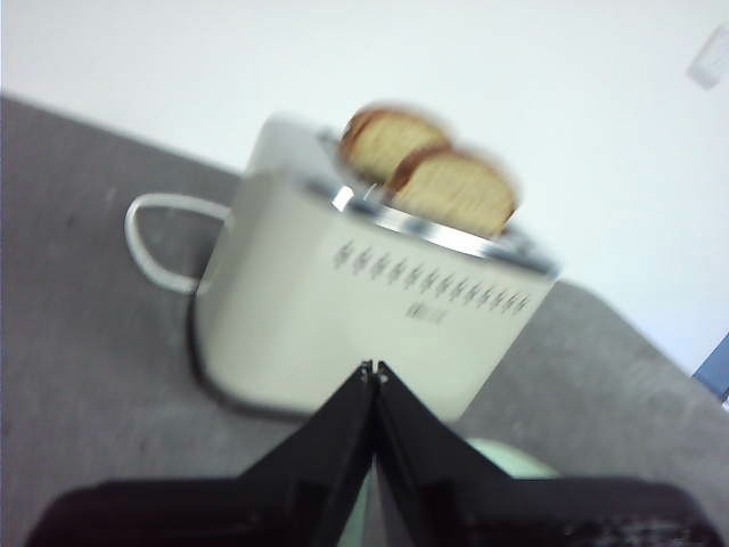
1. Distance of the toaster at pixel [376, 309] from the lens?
about 351 millimetres
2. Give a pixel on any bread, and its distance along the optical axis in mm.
[456, 192], 349 millimetres
